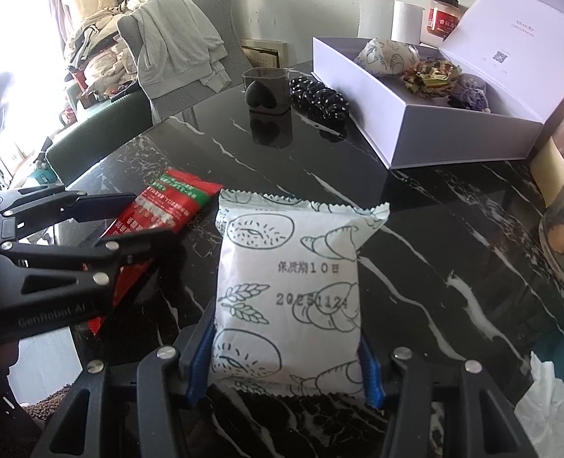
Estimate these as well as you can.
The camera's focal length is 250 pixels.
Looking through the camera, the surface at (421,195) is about seventeen centimetres away.
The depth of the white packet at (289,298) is eight centimetres.
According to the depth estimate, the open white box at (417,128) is sixteen centimetres from the camera.
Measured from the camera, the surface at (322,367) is seven centimetres away.
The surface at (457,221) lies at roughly fifteen centimetres from the camera.
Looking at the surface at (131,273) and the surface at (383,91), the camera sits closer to the surface at (131,273).
